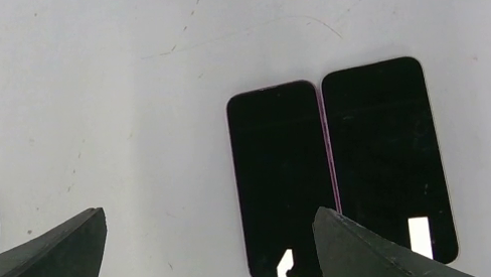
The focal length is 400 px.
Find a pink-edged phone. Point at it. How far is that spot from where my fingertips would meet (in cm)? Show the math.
Where the fingertips would meet: at (208, 218), depth ≈ 14.9 cm
Pink-edged phone: at (280, 180), depth ≈ 29.1 cm
Ahead = object depth - fingertip depth = 29.1 - 14.9 = 14.2 cm
Right of the fingertips ≈ 5.2 cm
Down from the fingertips ≈ -1.1 cm
Total distance = sqrt(ahead^2 + right^2 + down^2) = sqrt(14.2^2 + 5.2^2 + (-1.1)^2) = 15.2 cm
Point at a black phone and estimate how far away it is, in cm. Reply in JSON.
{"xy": [386, 155], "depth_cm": 27.1}
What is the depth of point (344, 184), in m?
0.277
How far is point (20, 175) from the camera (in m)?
0.374
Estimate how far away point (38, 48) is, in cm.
38.7
